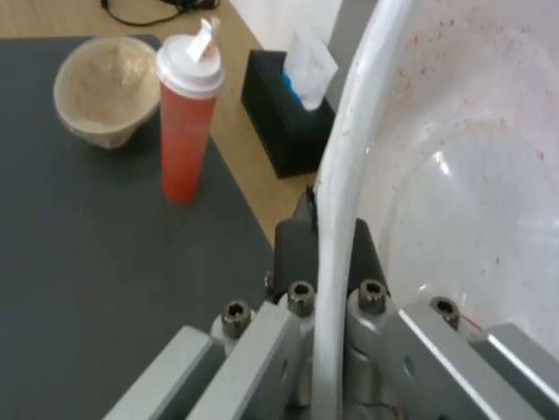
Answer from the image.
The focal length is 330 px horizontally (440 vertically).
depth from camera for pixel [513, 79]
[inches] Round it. Approximately 6 inches.
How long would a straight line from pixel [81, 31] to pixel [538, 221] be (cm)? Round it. Approximately 81 centimeters.
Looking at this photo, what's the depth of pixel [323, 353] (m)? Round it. Approximately 0.09 meters.
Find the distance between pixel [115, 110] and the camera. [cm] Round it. Approximately 59 centimeters.
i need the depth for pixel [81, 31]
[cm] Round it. Approximately 68 centimeters.
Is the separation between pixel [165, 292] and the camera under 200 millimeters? No.
